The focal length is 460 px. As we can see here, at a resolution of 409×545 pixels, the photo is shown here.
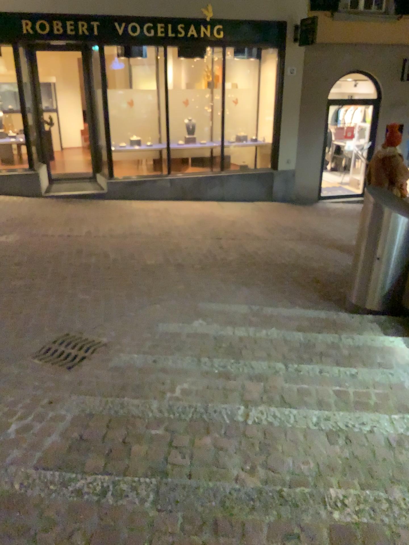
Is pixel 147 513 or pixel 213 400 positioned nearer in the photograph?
pixel 147 513

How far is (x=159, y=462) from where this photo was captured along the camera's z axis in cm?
204

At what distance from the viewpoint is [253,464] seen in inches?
79.3

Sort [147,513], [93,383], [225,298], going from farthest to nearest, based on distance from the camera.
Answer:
[225,298] > [93,383] > [147,513]

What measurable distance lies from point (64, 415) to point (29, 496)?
0.60m

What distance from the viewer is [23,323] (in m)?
3.58

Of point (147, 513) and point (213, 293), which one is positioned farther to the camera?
point (213, 293)

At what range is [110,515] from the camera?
172cm

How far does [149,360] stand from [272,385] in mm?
871

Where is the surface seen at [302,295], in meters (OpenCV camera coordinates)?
(1.01, 0.30, 4.68)

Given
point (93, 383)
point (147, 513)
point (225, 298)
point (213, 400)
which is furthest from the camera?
point (225, 298)

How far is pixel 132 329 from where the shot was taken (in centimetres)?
361

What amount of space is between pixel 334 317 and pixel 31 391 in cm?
261

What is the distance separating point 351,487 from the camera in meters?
1.85

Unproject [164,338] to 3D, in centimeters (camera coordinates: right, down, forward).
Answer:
(-30, 55, 348)

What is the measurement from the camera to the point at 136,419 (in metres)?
2.38

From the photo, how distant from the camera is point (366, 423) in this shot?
2.30 m

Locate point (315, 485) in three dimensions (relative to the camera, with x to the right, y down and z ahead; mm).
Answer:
(454, 890, 1861)

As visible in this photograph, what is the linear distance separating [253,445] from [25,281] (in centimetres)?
311

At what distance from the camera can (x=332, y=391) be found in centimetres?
265

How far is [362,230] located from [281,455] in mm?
2687

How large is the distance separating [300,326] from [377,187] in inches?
54.0
